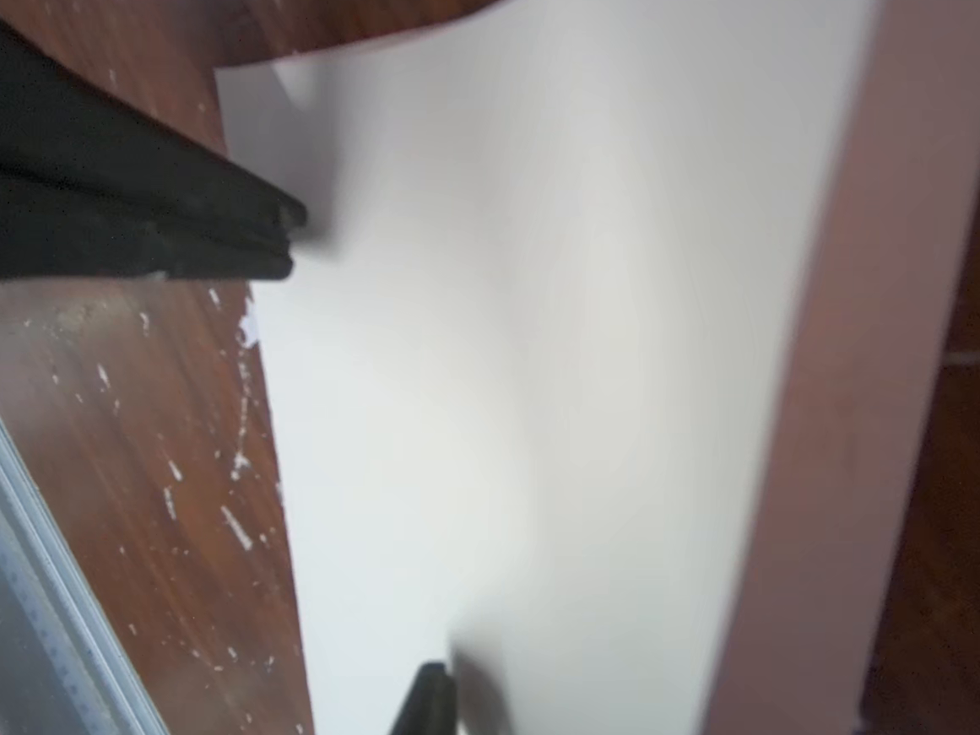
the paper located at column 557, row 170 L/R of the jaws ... right
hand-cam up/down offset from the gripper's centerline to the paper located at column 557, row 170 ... 7.8 cm up
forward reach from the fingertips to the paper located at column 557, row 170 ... 0.8 cm
